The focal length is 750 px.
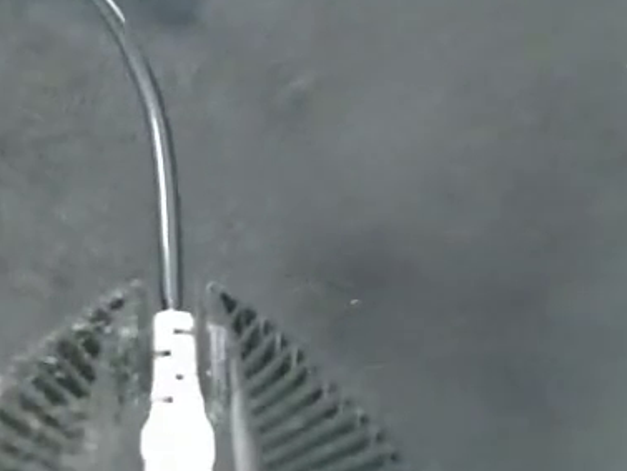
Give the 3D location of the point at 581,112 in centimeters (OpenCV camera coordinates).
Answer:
(8.0, -3.7, 23.9)

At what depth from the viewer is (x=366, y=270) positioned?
0.224 metres

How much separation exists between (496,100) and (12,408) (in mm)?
175

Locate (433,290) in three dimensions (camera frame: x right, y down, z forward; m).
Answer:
(0.035, 0.016, 0.233)

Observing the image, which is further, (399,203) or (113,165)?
(399,203)

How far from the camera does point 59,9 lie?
7.16 inches

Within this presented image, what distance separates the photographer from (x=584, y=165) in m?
0.243

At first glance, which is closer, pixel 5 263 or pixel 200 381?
pixel 200 381

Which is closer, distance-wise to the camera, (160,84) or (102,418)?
(102,418)

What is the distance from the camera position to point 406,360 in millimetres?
234

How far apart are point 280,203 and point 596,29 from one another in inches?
4.31

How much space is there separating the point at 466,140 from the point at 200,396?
0.138 metres

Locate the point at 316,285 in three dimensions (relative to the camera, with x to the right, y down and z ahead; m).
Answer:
(0.001, 0.014, 0.219)

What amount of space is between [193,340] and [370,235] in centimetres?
11.0

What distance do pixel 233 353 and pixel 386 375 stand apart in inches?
5.07

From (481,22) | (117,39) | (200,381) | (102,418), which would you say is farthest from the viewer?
(481,22)

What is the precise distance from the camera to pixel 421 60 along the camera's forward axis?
218mm

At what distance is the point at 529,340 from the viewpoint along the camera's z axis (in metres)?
0.247

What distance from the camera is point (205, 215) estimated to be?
20.4cm

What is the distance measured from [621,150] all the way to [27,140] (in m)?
0.178

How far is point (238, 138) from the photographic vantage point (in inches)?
8.03

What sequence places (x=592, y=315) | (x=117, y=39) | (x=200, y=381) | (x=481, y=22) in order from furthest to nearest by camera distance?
1. (x=592, y=315)
2. (x=481, y=22)
3. (x=117, y=39)
4. (x=200, y=381)

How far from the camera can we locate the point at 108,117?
19.1 centimetres
